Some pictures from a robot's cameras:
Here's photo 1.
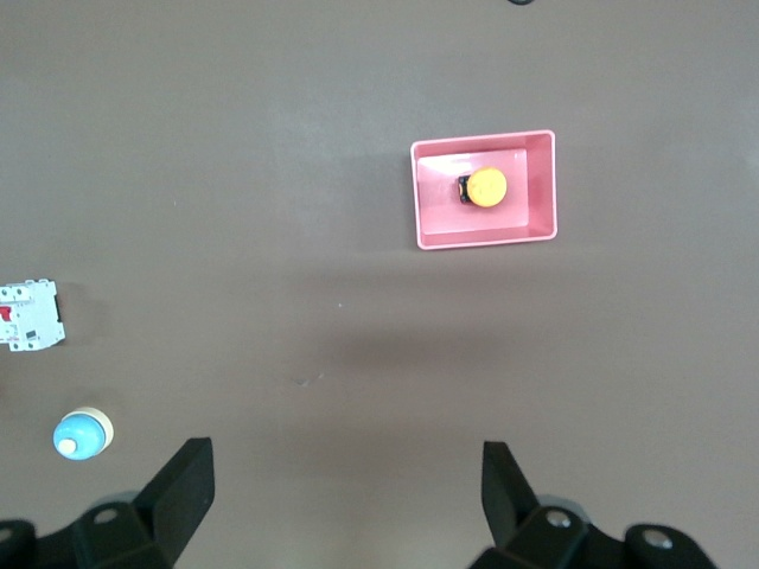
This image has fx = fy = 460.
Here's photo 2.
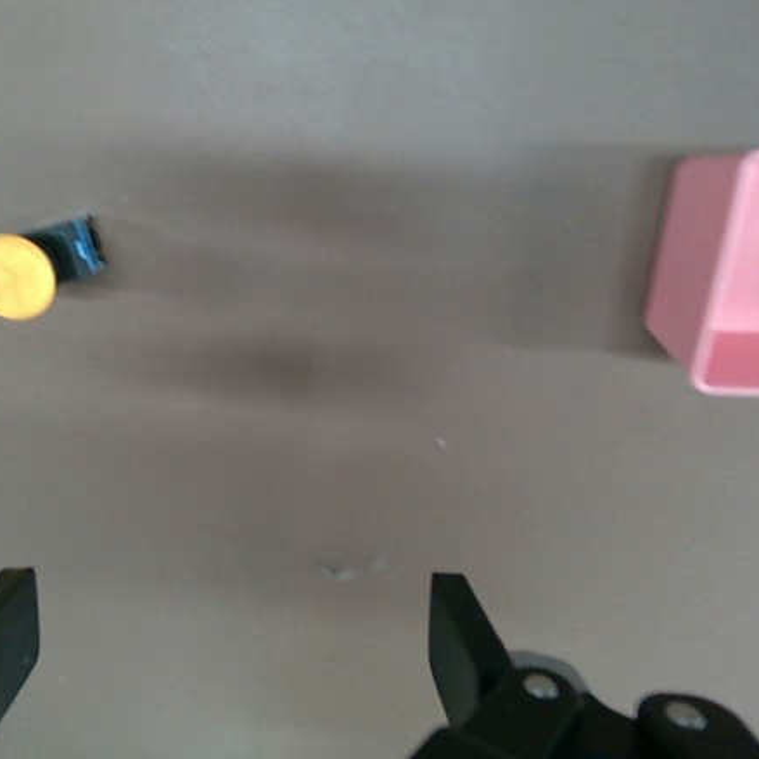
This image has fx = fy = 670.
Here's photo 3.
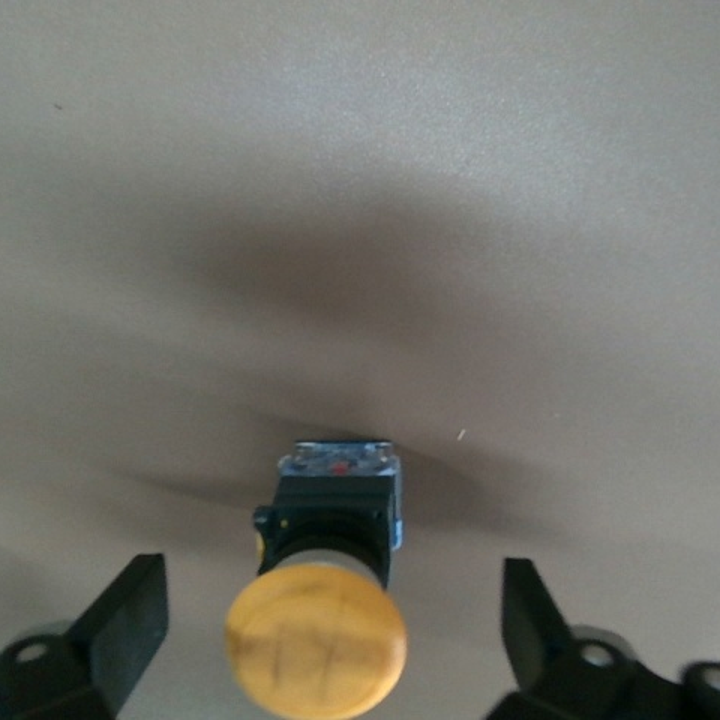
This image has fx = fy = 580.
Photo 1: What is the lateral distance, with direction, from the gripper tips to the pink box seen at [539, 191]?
18.8 cm to the right

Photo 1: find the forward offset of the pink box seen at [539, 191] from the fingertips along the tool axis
approx. 36.0 cm

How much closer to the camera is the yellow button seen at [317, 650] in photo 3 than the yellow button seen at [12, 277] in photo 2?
18.0 cm

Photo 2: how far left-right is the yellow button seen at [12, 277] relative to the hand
11.0 cm to the left

